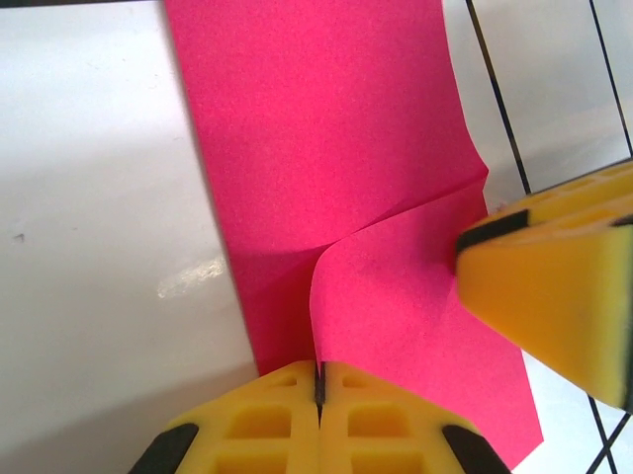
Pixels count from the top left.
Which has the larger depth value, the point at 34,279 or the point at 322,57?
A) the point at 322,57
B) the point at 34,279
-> A)
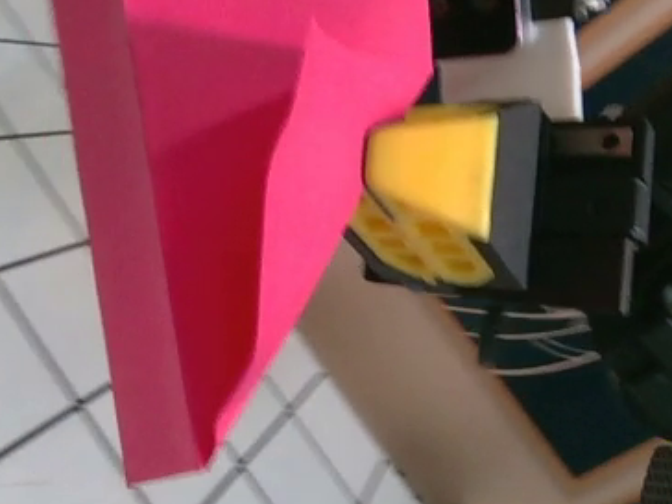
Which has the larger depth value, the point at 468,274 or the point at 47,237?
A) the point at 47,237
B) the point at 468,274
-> A)
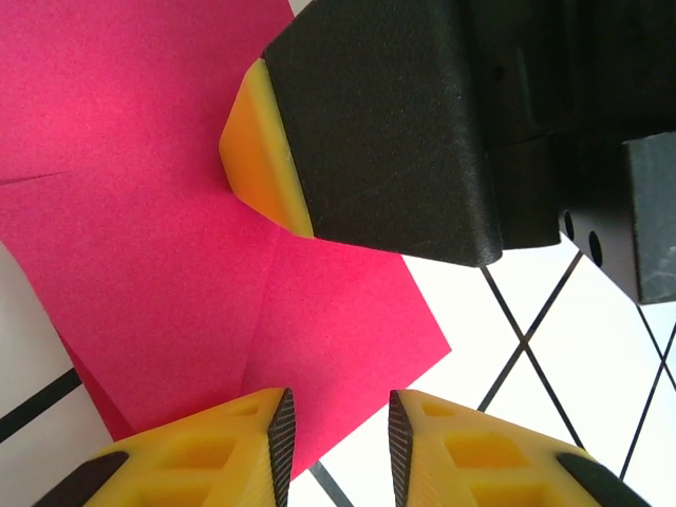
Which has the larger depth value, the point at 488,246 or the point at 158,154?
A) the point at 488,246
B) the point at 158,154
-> B)
